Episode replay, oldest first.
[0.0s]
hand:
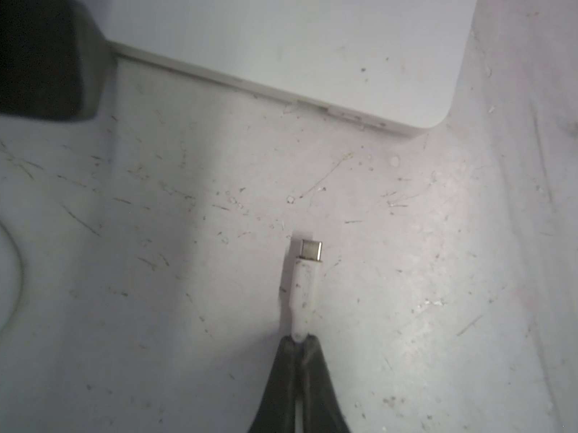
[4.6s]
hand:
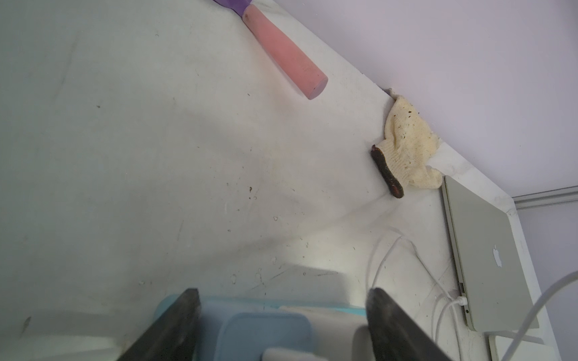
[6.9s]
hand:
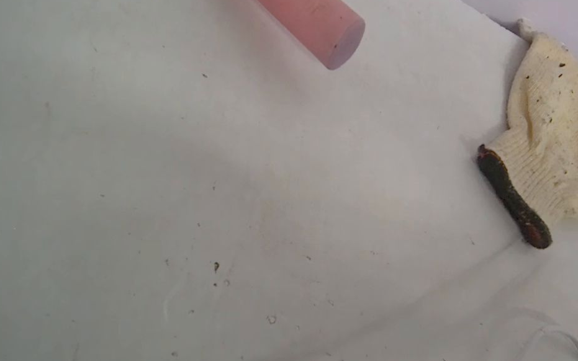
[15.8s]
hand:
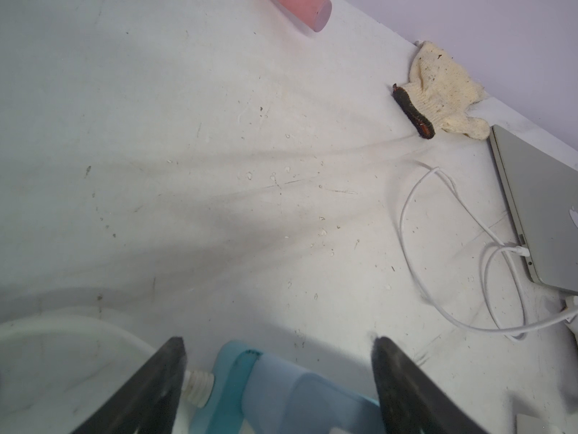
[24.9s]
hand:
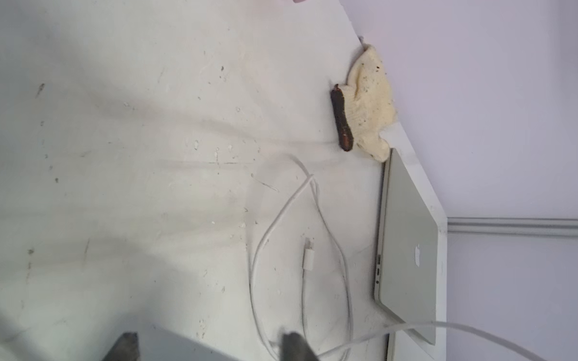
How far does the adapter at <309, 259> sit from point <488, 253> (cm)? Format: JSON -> {"value_cm": 78.3}
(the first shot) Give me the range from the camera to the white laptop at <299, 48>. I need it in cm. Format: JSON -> {"value_cm": 9.5}
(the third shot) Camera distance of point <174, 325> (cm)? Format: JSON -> {"value_cm": 15.4}
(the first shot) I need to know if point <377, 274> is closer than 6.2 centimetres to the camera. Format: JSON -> {"value": false}
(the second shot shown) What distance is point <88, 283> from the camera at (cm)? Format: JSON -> {"value_cm": 11.5}
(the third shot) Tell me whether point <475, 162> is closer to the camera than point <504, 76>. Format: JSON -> {"value": true}
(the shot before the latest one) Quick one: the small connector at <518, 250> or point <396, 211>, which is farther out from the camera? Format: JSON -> {"value": "small connector at <518, 250>"}
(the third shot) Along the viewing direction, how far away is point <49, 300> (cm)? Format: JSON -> {"value_cm": 14.2}
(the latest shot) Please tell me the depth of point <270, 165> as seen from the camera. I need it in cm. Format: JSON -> {"value_cm": 27.7}
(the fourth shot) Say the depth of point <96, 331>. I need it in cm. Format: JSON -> {"value_cm": 11.8}
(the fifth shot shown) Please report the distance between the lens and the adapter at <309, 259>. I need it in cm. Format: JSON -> {"value_cm": 31.7}
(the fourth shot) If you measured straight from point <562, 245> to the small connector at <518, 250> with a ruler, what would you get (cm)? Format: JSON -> {"value_cm": 10.5}
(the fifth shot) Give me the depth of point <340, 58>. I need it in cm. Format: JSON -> {"value_cm": 42.3}
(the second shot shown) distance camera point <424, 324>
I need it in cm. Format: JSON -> {"value_cm": 26.6}
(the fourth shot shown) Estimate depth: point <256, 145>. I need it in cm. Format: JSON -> {"value_cm": 19.2}
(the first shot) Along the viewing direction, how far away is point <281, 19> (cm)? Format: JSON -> {"value_cm": 9.6}
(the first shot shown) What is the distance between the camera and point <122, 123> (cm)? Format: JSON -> {"value_cm": 10.9}
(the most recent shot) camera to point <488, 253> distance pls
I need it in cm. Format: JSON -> {"value_cm": 94.3}
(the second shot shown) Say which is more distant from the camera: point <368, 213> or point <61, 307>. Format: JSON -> {"value": "point <368, 213>"}
